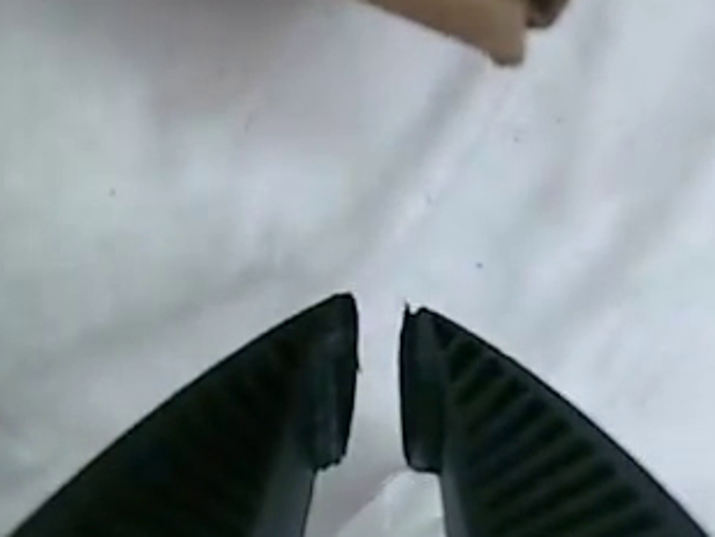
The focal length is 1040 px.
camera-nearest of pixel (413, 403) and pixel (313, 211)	pixel (413, 403)
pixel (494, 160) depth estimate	5.7 inches
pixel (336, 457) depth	5.2 inches
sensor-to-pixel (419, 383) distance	5.0 inches
